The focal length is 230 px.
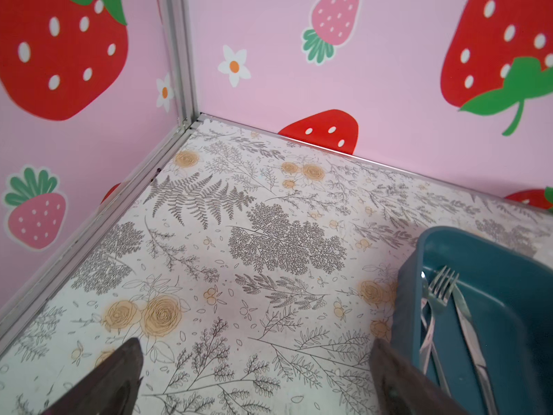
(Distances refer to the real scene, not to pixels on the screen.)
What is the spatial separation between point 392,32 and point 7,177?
0.495 metres

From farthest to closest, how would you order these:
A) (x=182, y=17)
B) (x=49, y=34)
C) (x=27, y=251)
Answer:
(x=182, y=17)
(x=27, y=251)
(x=49, y=34)

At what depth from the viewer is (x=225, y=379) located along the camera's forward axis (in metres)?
0.204

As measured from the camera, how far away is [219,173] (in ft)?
1.214

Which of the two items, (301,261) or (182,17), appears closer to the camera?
(301,261)

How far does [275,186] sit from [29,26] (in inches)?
12.28

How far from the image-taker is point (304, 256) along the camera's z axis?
0.301 meters

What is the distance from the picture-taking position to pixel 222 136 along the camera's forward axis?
1.416ft

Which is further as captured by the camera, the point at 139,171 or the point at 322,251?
the point at 139,171

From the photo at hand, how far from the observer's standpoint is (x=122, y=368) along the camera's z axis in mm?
73

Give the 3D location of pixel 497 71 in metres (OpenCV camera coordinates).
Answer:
(0.301, -0.173, 0.354)

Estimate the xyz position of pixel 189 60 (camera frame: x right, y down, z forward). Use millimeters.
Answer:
(-160, -249, 419)

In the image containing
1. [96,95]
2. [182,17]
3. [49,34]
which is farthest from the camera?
[182,17]

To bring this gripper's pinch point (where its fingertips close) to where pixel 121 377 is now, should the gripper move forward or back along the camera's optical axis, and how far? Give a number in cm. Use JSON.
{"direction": "back", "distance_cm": 1.9}

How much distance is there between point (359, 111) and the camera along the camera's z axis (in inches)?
16.85

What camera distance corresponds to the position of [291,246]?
0.307 m

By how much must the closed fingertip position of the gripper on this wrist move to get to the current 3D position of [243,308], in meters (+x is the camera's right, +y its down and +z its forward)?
(-0.028, 0.048, 0.155)

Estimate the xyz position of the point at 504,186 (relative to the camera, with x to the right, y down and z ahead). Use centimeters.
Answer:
(40.5, -3.4, 45.3)

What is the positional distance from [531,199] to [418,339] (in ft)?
1.475

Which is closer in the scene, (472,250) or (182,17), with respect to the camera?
(472,250)

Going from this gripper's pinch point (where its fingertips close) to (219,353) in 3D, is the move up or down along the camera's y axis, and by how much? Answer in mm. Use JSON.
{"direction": "down", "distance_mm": 78}

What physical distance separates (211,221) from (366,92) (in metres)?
0.322

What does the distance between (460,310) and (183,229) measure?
1.147ft

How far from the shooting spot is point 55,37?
0.229 metres

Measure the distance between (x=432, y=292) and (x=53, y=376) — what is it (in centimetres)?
40.0

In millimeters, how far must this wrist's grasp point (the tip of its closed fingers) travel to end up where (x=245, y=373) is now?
150

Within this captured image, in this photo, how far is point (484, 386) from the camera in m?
0.239
